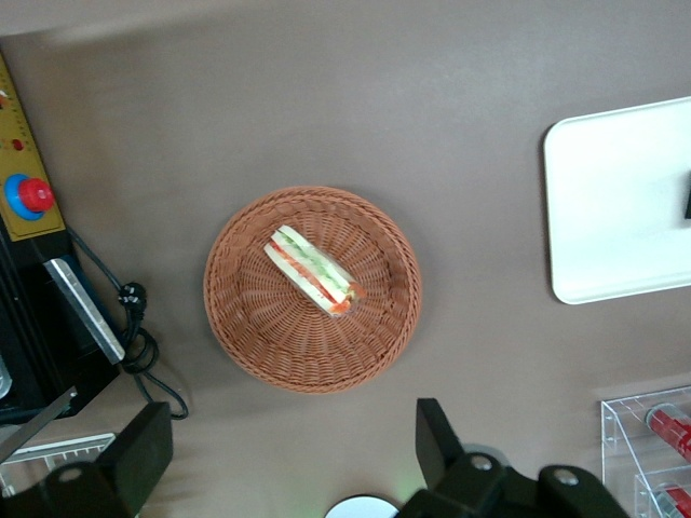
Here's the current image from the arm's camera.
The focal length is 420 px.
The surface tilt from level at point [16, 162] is 87 degrees.
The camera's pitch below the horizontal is 77 degrees.
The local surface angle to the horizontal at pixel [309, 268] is 48 degrees.
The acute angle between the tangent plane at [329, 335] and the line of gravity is 88 degrees.
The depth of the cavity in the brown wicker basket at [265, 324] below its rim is 48 mm.
